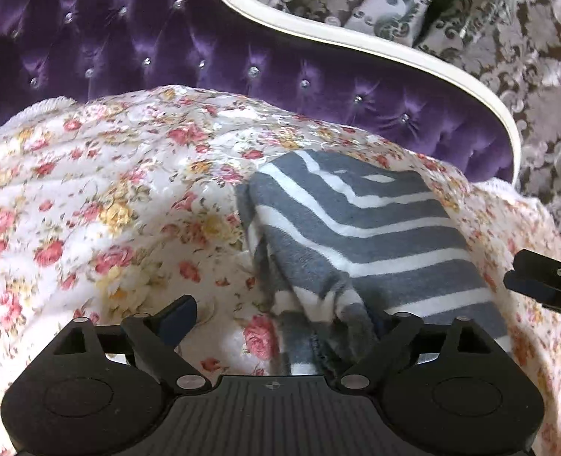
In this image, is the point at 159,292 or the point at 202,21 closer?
the point at 159,292

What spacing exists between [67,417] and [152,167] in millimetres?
210

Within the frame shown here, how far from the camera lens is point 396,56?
39.4 centimetres

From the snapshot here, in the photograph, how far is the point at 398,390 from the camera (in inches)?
2.22

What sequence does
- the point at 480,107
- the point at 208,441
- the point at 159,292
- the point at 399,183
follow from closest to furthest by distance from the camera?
the point at 208,441, the point at 159,292, the point at 399,183, the point at 480,107

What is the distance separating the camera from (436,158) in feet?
1.544

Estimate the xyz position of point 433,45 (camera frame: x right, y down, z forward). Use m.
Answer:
(0.280, -0.335, 0.367)

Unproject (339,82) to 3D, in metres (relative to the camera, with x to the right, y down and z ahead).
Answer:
(0.100, -0.245, 0.417)

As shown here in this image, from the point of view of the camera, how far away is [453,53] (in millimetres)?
350

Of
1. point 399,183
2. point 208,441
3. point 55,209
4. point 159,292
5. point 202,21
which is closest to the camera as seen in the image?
point 208,441

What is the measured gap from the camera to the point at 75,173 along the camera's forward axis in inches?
7.60

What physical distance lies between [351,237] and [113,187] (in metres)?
0.185

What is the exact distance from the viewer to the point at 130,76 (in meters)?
0.368

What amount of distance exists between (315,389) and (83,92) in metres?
0.526

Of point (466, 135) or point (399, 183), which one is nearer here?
point (399, 183)

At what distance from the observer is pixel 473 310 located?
13.3 centimetres

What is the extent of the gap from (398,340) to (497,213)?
49.2 cm

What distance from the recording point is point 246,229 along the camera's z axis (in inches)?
7.77

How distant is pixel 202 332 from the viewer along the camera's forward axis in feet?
0.444

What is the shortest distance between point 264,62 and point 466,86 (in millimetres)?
394

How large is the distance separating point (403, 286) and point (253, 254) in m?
0.098

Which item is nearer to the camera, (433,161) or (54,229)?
(54,229)

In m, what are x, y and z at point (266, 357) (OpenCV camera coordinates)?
(-0.007, 0.069, 0.137)
